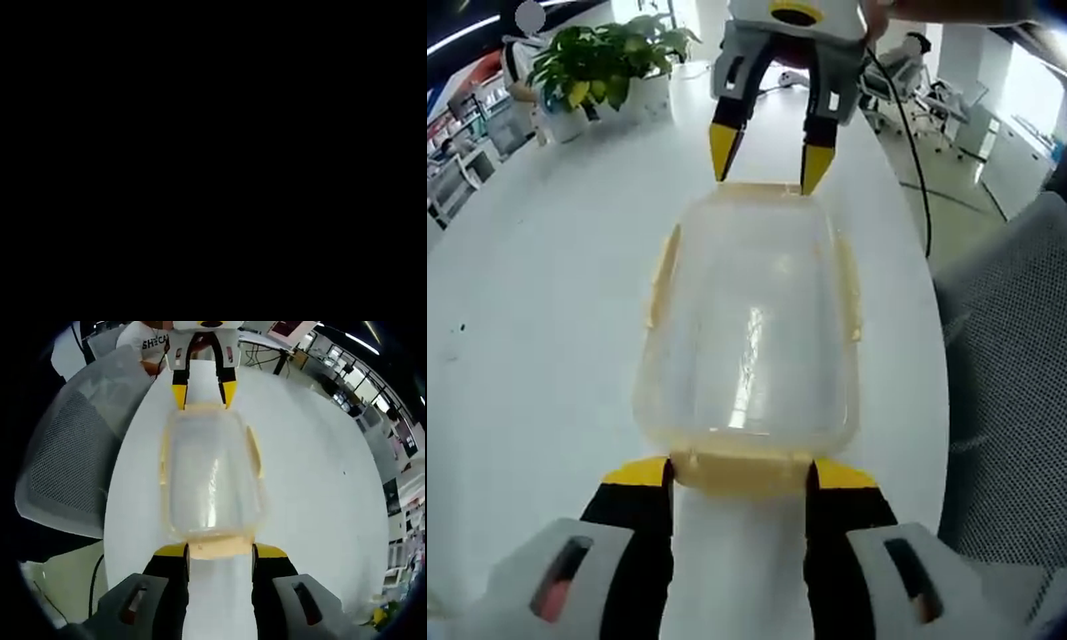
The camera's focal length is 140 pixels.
measured depth of the end latch @ x=219, y=548 ... 121 mm
the spot at x=239, y=391 range from camera ... 346 mm
camera proximity the spot at x=273, y=457 vs the spot at x=130, y=553 ... the spot at x=130, y=553
measured depth of the spot at x=201, y=477 ... 224 mm
dist the end latch @ x=219, y=548 to the spot at x=201, y=477 ... 128 mm
measured depth of the spot at x=197, y=598 ... 159 mm
the spot at x=290, y=494 → the spot at x=333, y=483 length ... 174 mm
